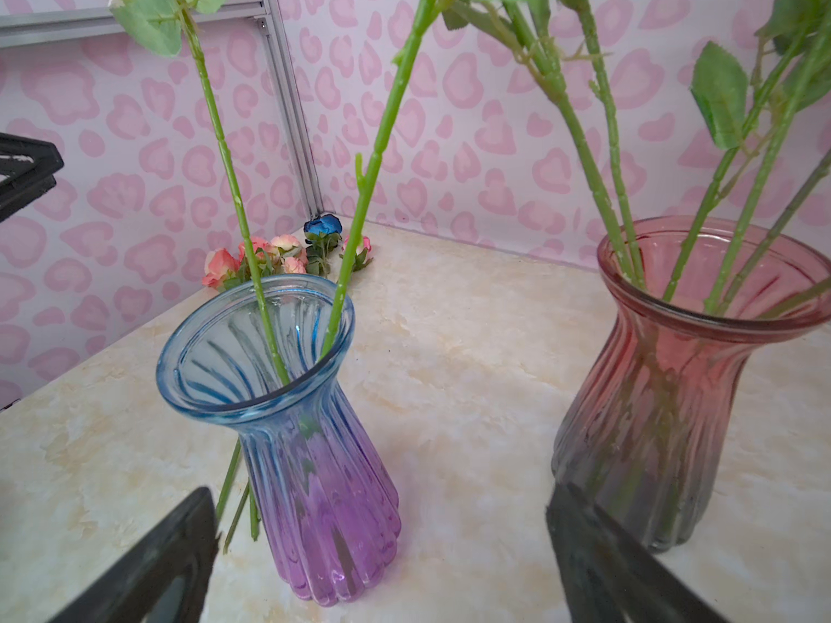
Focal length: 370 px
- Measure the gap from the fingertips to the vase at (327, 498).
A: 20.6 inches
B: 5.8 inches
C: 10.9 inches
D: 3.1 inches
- B
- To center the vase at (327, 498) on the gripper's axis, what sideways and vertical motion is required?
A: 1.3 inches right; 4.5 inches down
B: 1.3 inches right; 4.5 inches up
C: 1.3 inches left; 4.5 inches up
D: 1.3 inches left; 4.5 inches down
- D
